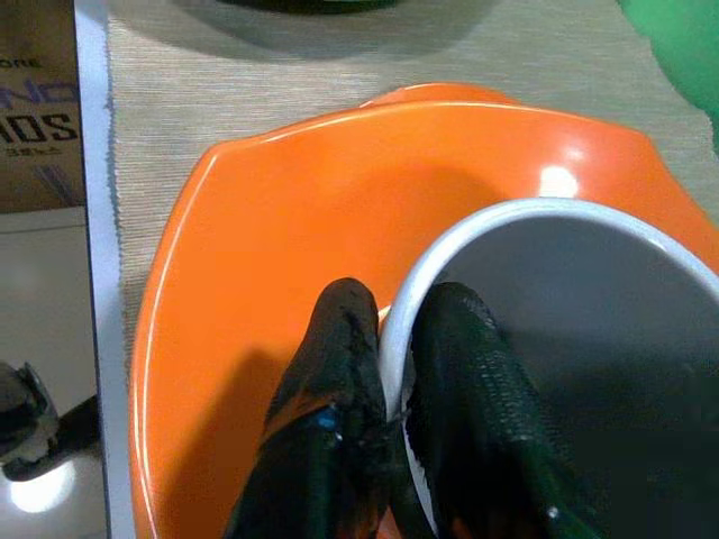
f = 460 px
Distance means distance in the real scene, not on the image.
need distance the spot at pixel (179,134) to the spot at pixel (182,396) 5 in
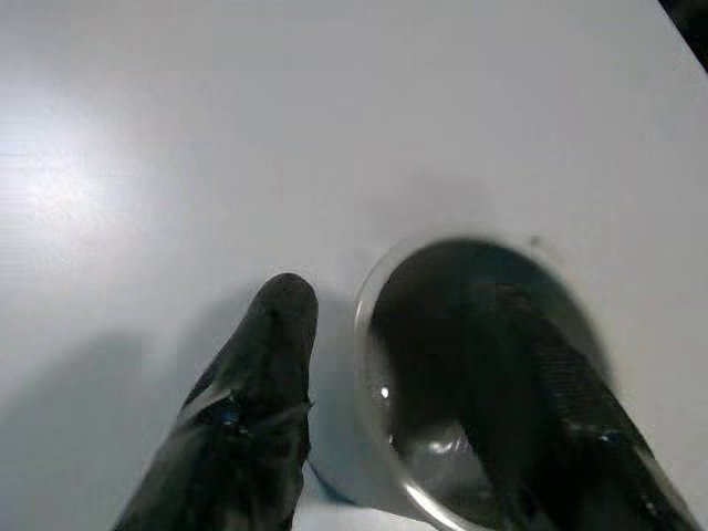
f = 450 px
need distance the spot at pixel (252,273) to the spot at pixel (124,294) 2 in
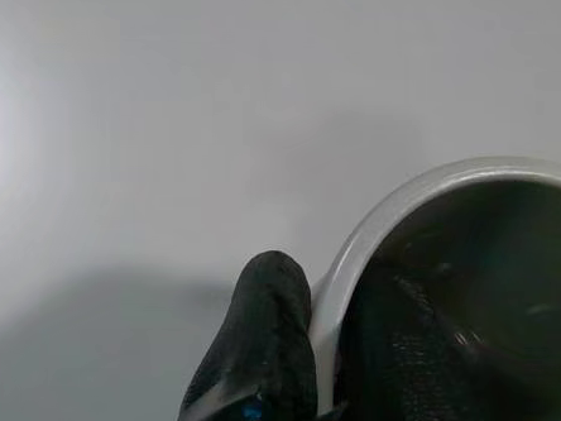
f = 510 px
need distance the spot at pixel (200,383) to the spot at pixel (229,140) 5 in
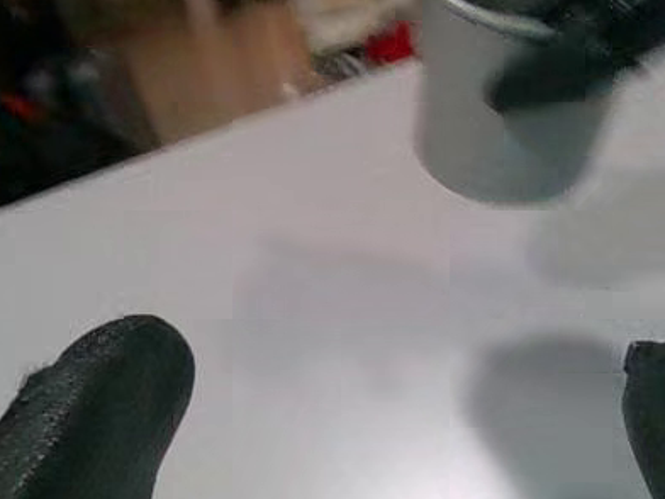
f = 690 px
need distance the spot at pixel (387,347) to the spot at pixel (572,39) 8 in
